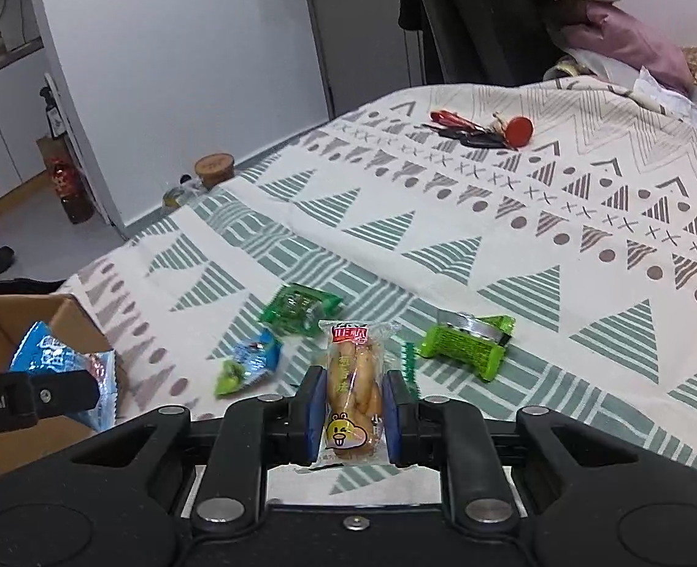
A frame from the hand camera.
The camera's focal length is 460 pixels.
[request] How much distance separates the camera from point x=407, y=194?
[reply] 19.3 inches
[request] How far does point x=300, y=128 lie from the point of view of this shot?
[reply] 68.5 inches
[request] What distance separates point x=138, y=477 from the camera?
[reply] 2.5 inches
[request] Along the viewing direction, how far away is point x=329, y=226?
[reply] 18.5 inches
